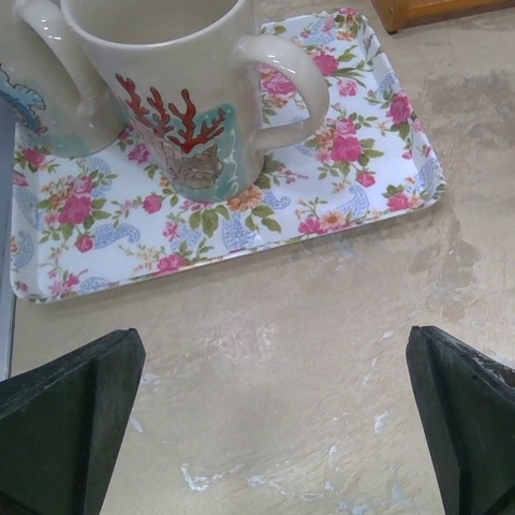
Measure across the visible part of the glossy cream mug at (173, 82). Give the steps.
Actual size ≈ 8.1 cm
Opposite edges: (127, 111), (257, 31)
Size in the image = sqrt((257 - 127)^2 + (111 - 31)^2) = 153 px
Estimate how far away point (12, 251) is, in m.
0.30
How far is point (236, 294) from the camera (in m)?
0.30
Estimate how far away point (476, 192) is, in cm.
32.5
